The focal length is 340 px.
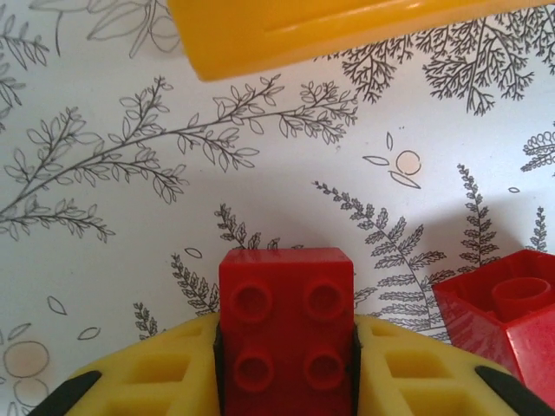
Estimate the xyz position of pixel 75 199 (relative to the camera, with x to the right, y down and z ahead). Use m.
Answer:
(-0.059, -0.003, 0.096)

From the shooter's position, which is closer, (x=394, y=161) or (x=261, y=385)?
(x=261, y=385)

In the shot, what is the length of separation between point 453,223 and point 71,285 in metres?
0.114

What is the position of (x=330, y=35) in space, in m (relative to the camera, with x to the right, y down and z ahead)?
(0.010, -0.034, 0.066)

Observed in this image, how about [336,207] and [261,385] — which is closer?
[261,385]

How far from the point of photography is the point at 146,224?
0.097 meters

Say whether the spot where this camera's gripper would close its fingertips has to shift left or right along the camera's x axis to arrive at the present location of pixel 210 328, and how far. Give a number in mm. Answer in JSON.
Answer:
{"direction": "left", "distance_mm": 19}

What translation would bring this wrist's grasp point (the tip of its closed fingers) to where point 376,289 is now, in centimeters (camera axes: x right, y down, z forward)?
(2.7, -1.0, 0.7)

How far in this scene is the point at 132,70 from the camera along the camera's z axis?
9.5 cm

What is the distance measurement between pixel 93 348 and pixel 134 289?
2.2 cm

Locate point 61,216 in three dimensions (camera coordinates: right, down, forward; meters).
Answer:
(-0.063, 0.002, 0.096)

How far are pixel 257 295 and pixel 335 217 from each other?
34 millimetres

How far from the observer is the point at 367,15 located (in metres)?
0.065

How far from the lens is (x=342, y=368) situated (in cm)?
7.9

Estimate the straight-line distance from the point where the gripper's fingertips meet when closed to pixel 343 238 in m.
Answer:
0.031

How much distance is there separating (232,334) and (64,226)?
0.193ft

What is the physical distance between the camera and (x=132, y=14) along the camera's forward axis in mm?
94

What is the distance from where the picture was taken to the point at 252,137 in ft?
0.319

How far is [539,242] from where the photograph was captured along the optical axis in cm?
10.2

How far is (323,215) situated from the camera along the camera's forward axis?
99 mm

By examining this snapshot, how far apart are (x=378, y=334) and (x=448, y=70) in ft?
0.255

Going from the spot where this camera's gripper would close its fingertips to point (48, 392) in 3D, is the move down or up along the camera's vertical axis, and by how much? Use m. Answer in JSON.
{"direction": "down", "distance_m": 0.020}

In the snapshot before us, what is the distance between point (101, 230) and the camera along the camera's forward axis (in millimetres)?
97

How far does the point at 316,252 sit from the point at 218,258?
29 millimetres
